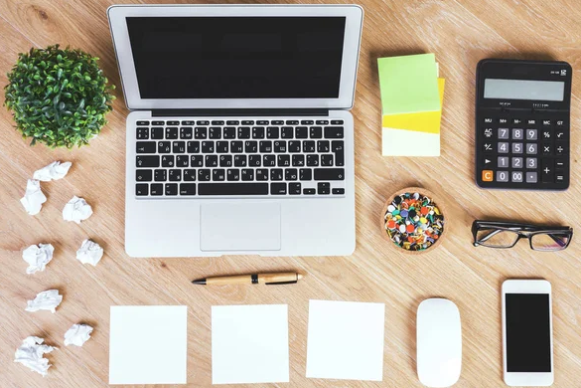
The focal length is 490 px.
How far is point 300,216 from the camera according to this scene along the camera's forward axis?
2.85ft

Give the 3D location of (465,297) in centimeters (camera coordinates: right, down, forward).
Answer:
(32, 19, 89)

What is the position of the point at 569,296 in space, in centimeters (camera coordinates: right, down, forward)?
(51, 19, 88)

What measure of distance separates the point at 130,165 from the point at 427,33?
0.59 meters

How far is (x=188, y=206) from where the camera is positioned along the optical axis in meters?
0.87

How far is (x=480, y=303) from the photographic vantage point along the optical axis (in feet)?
2.91

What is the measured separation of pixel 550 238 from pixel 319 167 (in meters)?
0.44

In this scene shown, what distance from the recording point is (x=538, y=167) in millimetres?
866

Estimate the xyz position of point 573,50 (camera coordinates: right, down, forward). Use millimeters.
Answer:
(521, -264, 901)

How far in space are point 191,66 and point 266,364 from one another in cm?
54

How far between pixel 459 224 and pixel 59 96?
2.32 ft

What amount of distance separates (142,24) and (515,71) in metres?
0.65

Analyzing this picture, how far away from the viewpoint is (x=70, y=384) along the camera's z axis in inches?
35.0

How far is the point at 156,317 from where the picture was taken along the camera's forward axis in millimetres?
891

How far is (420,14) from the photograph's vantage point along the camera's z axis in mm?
902

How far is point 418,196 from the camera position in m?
0.88

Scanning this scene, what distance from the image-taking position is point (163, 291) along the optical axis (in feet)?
2.94

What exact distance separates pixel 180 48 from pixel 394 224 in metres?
0.48
